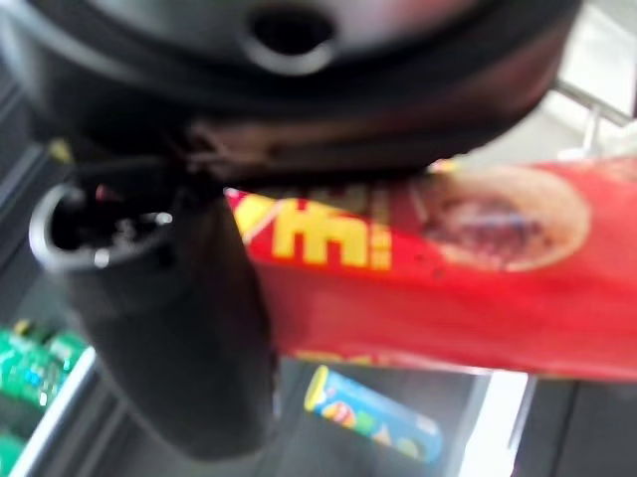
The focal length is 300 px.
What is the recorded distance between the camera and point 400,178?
3.20 inches

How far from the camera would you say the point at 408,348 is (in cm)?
8.0

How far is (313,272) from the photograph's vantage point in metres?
0.074

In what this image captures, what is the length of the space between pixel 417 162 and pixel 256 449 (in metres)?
0.090

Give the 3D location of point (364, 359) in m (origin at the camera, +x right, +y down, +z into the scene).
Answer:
(0.013, 0.030, 0.081)

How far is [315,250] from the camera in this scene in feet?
0.244

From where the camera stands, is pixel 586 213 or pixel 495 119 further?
pixel 586 213

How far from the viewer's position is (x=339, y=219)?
0.252ft

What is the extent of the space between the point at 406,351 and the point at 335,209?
0.042 m

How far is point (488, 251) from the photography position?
0.073m

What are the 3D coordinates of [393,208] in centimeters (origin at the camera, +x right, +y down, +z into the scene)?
(2.0, -1.1, 7.9)

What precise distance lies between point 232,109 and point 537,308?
3.16 inches

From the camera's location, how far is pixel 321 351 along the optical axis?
0.082m

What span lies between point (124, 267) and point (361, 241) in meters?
0.049

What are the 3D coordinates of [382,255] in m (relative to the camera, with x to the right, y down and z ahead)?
(0.016, 0.002, 0.073)

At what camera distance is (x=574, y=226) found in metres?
0.075

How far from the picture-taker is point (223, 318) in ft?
0.202

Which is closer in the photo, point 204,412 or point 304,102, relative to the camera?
point 304,102

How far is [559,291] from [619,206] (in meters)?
0.029

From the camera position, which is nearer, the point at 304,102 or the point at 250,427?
the point at 304,102

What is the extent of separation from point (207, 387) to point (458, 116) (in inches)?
2.88
